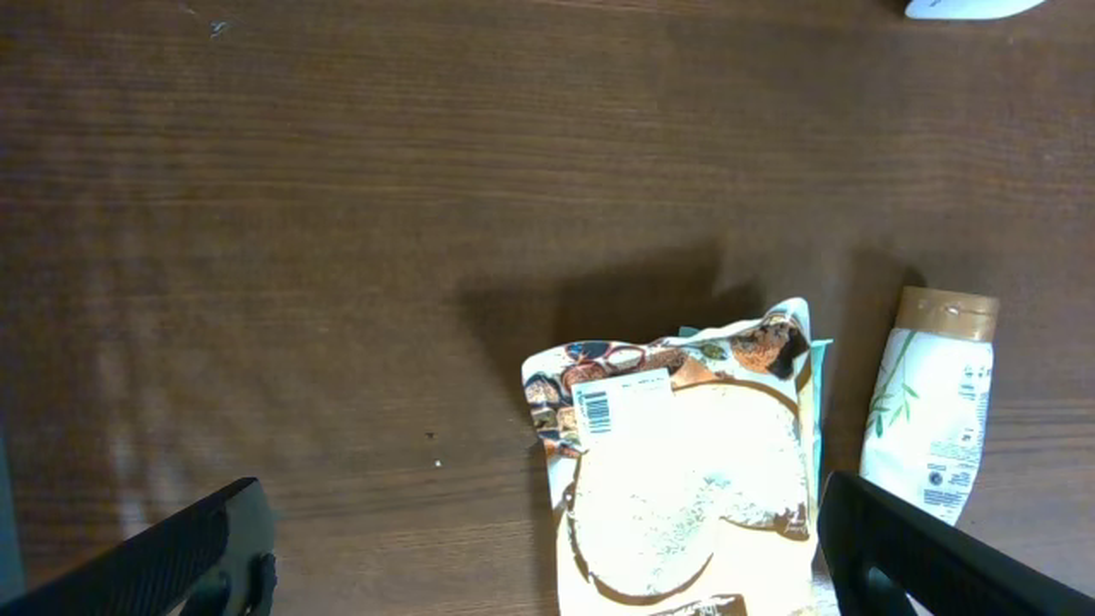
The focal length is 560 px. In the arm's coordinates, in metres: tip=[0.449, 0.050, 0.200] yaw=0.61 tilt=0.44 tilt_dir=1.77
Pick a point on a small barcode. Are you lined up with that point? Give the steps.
Small barcode: at (599, 416)
Where the gripper would land: (474, 352)
Offset right in the picture: about 0.060 m
Offset up in the picture: about -0.029 m
Picture right, in the arm's axes = (cos(yaw), sin(yaw)) = (cos(0.61), sin(0.61)) = (0.820, 0.573)
Picture up, in the arm's axes = (-sin(yaw), cos(yaw)) = (-0.573, 0.820)
Move = offset right * picture right + offset up * picture up = 0.060 * (0.820, 0.573) + (-0.029) * (-0.573, 0.820) = (0.066, 0.011) m
Goal = tip + move = (0.449, 0.050) + (0.066, 0.011) = (0.515, 0.061) m
Length of the move = sqrt(0.066^2 + 0.011^2) = 0.067 m
Lined up (within 0.02 m)? 0.067 >= 0.02, so no
